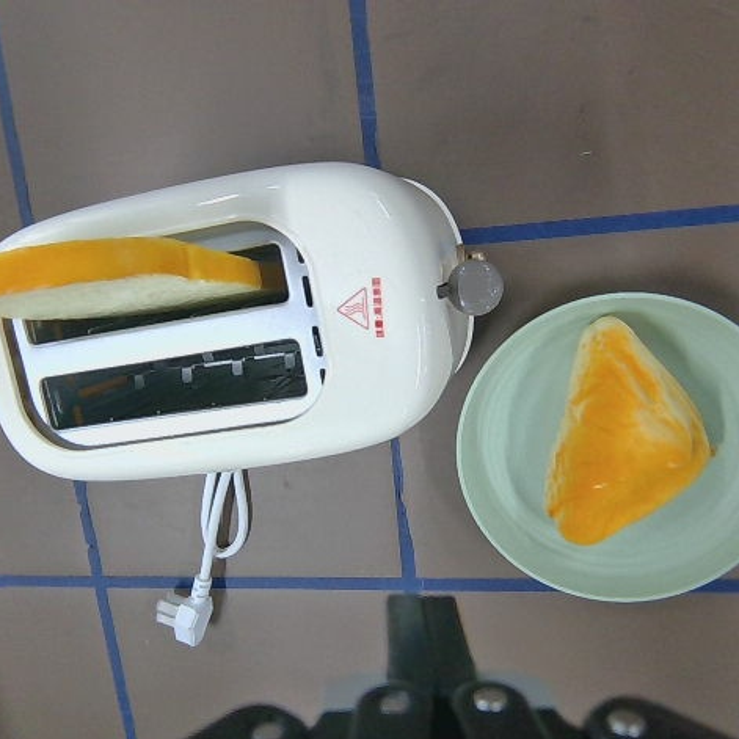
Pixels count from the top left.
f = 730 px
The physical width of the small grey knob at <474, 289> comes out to 24 millimetres.
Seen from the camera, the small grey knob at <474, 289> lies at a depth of 316 millimetres.
